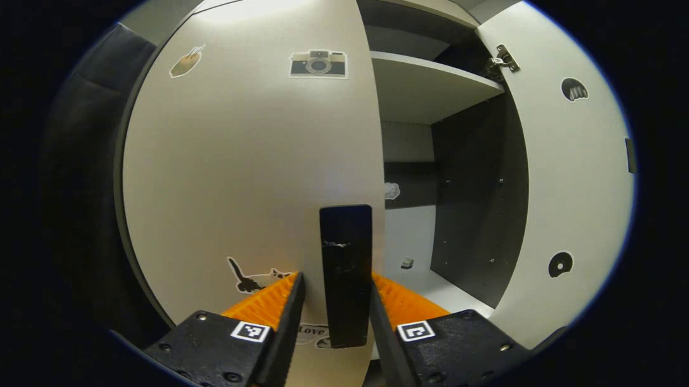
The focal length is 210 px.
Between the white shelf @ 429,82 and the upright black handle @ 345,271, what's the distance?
12.0 inches.
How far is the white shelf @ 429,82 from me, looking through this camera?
9.6 inches.
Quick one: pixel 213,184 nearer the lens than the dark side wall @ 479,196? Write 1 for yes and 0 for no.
1
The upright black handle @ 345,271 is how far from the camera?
4.5 inches.
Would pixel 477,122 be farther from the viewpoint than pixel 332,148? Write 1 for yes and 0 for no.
1
